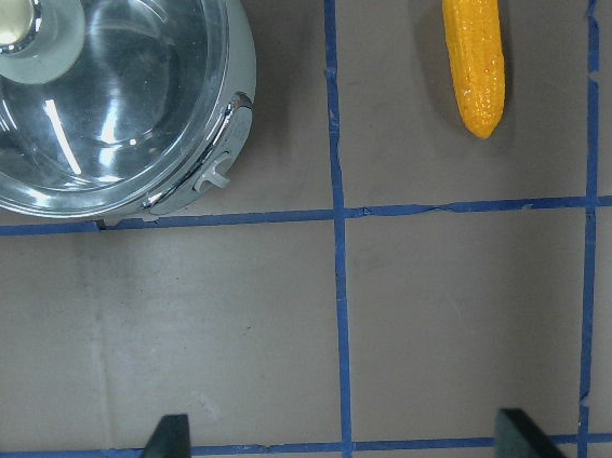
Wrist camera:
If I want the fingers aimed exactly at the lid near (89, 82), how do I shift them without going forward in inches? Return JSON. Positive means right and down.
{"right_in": -7.2, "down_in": -6.4}
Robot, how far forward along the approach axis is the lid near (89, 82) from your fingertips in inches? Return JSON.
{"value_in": 9.9}
